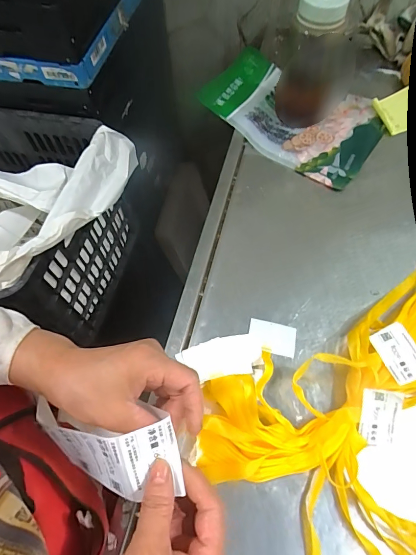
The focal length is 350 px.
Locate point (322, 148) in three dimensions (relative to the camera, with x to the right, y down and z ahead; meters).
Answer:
(0.192, -0.215, 0.580)

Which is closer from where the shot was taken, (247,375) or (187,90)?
(247,375)

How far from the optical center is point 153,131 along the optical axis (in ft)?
2.853

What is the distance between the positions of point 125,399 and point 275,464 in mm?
187

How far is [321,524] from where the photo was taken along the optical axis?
353 mm

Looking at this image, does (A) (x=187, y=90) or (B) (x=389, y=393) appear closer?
(B) (x=389, y=393)

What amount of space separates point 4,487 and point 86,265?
41.0 centimetres

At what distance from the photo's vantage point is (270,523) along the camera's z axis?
1.170 ft

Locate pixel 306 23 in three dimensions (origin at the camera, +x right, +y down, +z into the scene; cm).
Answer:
(13.6, -35.2, 48.1)

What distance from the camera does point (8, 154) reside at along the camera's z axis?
2.282 ft

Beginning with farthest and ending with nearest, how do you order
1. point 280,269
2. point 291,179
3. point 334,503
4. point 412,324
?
point 291,179, point 280,269, point 412,324, point 334,503

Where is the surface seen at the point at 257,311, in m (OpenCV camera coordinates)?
(0.065, 0.044, 0.458)

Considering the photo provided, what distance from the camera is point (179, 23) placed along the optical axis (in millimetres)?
803

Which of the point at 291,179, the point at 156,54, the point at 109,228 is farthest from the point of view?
the point at 156,54

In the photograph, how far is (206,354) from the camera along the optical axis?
1.360 feet

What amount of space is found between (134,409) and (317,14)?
54.1 cm

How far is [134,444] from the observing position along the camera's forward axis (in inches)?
9.98

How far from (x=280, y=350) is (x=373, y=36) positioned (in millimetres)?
650

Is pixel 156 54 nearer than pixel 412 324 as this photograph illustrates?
No

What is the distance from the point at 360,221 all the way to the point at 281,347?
237mm

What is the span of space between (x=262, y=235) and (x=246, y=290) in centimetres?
9.5

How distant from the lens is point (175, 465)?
0.865 ft

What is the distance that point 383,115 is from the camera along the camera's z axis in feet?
1.992
